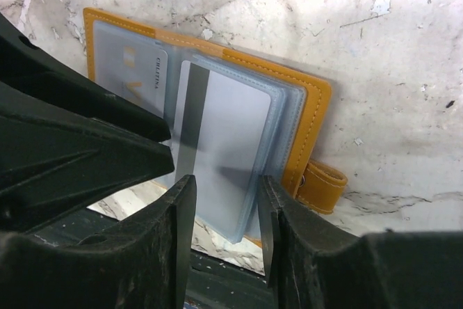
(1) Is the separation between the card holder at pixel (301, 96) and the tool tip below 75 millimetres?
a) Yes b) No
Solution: a) Yes
